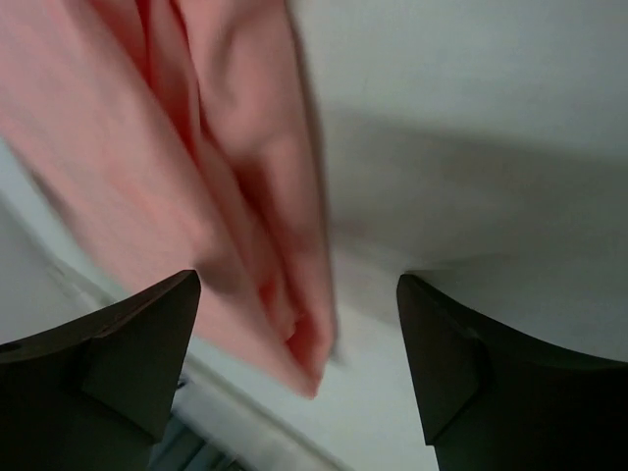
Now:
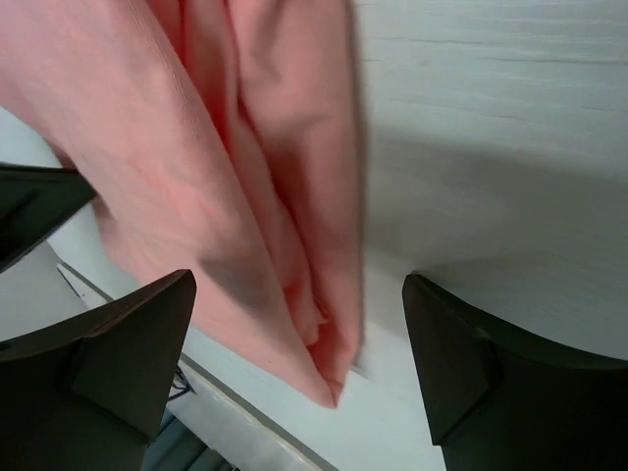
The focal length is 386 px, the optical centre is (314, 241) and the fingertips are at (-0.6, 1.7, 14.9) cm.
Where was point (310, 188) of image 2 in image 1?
[275, 197]
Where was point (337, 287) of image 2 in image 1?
[307, 286]
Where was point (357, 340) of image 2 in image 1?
[332, 335]
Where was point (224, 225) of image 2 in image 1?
[198, 232]
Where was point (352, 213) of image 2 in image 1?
[315, 217]
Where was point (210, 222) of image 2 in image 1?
[185, 230]
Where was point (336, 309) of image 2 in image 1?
[308, 306]
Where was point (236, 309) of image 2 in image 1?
[217, 309]
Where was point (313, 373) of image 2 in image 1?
[291, 366]
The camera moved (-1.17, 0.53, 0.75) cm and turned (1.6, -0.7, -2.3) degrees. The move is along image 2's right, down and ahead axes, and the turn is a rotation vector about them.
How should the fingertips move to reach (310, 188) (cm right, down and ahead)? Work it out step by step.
In image 1: (275, 197)
Lens distortion: small
With the camera's turn undone = (275, 197) rotated by (-1.6, 0.7, 2.3) degrees = (281, 207)
Disparity in x = 281 - 310 = -29 px
Pixels from centre = 281 - 314 = -33 px
Depth = (focal length * move right - pixels from centre * move ahead) / disparity = (386 * (-1.17) - (-33) * 0.75) / (-29) = (-451.62 - (-24.75)) / (-29) = -426.87 / (-29) = 14.7 cm
Right of the camera = (x - centre x) * depth / focal length = (310 - 314) * 14.7 / 386 = -0.2 cm
Down from the camera = (y - centre y) * depth / focal length = (188 - 241) * 14.7 / 386 = -2.0 cm
From the fingertips = (right, down, depth) - fingertips = (-0.2, -2.0, 14.7) - (-0.6, 1.7, 14.9) = (0.4, -3.7, -0.2) cm
Would the fingertips close on that exact spot? no
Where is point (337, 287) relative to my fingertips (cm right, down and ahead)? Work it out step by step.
In image 1: (307, 286)
Lens distortion: small
With the camera's turn undone = (307, 286) rotated by (-1.6, 0.7, 2.3) degrees = (310, 297)
Disparity in x = 310 - 337 = -27 px
Pixels from centre = 310 - 314 = -4 px
Depth = (focal length * move right - pixels from centre * move ahead) / disparity = (386 * (-1.17) - (-4) * 0.75) / (-27) = (-451.62 - (-3)) / (-27) = -448.62 / (-27) = 16.6 cm
Right of the camera = (x - centre x) * depth / focal length = (337 - 314) * 16.6 / 386 = 1.0 cm
Down from the camera = (y - centre y) * depth / focal length = (287 - 241) * 16.6 / 386 = 2.0 cm
From the fingertips = (right, down, depth) - fingertips = (1.0, 2.0, 16.6) - (-0.6, 1.7, 14.9) = (1.6, 0.3, 1.7) cm
Would the fingertips close on that exact spot? maybe
